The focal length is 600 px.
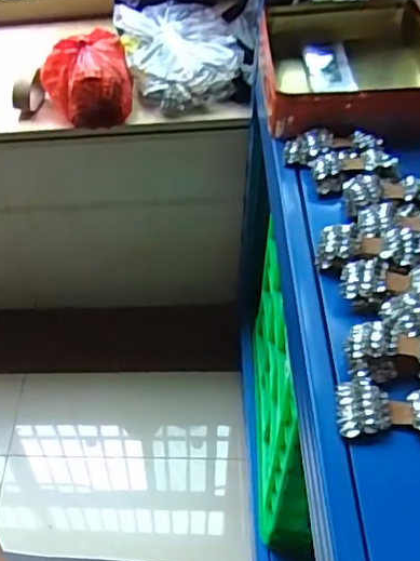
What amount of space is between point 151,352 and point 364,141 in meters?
0.78

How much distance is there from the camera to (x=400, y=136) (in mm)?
776

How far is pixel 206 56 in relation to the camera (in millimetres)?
1150

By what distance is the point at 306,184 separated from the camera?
0.71 metres

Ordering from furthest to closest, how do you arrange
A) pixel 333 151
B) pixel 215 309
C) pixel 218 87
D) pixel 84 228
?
pixel 215 309 → pixel 84 228 → pixel 218 87 → pixel 333 151

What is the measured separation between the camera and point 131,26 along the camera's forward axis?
1.26m

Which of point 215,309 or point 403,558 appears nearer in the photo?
point 403,558

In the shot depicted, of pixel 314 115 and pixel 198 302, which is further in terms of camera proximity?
pixel 198 302

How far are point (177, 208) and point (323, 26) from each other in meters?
0.45

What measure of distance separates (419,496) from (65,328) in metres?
1.12

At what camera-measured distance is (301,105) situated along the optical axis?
2.448 feet

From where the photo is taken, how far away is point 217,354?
1369mm

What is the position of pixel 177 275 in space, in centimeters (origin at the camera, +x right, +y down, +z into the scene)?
(-8.1, -0.8, 141.6)

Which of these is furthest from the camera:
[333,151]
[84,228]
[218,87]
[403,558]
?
[84,228]

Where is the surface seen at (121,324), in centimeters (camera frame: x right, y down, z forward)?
(-21.8, 11.0, 144.5)

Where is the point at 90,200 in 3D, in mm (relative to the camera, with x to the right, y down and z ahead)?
(-252, -162, 1252)

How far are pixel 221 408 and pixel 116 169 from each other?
626 millimetres

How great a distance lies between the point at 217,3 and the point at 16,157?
51.6cm

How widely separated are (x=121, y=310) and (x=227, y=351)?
28.3cm

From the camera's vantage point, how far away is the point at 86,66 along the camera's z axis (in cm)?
107.1

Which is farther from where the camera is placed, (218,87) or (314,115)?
(218,87)

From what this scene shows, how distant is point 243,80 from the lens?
113.9cm

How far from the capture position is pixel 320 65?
37.24 inches
